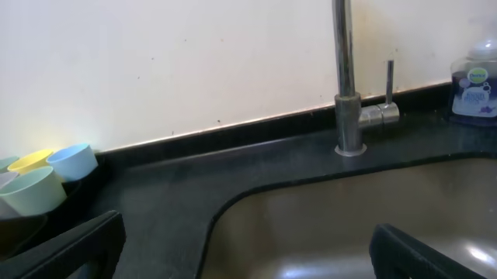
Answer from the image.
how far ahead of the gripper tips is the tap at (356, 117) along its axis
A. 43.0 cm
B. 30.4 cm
B
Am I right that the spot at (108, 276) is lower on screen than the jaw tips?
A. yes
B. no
A
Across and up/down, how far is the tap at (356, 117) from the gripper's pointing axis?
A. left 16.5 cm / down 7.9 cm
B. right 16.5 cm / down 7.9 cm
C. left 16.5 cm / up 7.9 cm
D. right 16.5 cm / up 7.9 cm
B
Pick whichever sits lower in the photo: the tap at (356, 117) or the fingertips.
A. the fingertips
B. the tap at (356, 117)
A
